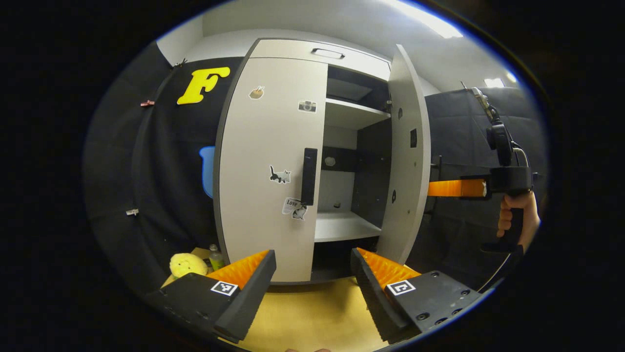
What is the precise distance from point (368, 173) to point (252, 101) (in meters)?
0.528

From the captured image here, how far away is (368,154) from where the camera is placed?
0.625 meters

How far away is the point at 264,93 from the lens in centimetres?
34.9

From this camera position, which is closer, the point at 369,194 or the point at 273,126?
the point at 273,126

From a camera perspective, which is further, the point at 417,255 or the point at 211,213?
the point at 417,255

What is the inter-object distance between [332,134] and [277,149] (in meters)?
0.434

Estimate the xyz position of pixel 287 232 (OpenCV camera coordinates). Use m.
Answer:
(-0.063, 0.170, 0.407)

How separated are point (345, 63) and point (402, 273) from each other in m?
0.618

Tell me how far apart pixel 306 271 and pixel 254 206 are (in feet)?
1.031

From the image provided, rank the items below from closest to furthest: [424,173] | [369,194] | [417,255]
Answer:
[424,173] → [369,194] → [417,255]

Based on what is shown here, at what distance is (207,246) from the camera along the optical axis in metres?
0.692

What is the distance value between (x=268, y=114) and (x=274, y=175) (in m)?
0.180

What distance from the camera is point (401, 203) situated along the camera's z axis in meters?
0.399

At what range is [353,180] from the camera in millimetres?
772

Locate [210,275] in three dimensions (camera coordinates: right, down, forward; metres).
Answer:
(-0.076, 0.084, 0.078)

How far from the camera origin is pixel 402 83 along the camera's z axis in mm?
349

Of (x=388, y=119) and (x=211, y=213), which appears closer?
(x=388, y=119)

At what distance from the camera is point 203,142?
653 millimetres

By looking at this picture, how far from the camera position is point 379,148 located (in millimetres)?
539

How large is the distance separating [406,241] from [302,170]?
373mm

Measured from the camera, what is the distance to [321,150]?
402 millimetres

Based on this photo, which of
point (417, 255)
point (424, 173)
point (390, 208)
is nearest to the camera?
point (424, 173)

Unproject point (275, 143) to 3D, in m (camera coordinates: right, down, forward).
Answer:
(-0.087, -0.096, 0.369)
